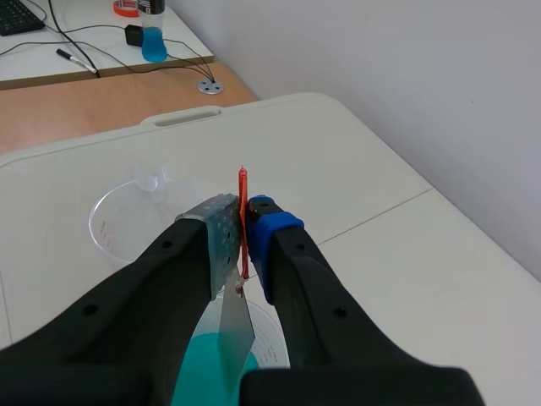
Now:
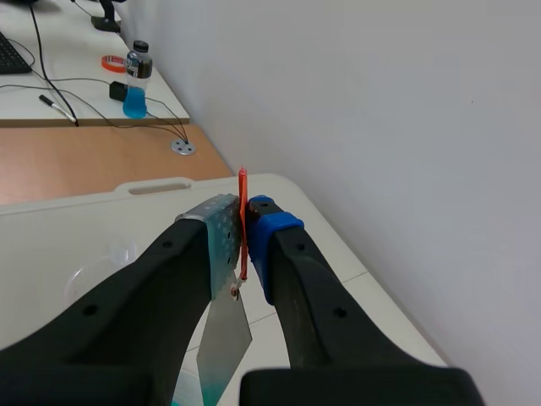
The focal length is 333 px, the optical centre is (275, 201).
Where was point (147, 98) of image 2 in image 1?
[166, 39]
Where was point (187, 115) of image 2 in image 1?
[210, 53]
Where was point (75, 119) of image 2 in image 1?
[95, 70]
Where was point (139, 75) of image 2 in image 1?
[152, 11]
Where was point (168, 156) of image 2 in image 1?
[196, 96]
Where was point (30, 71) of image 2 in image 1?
[44, 26]
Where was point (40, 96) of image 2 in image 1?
[58, 51]
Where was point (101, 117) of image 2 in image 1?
[122, 64]
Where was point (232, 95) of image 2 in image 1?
[255, 17]
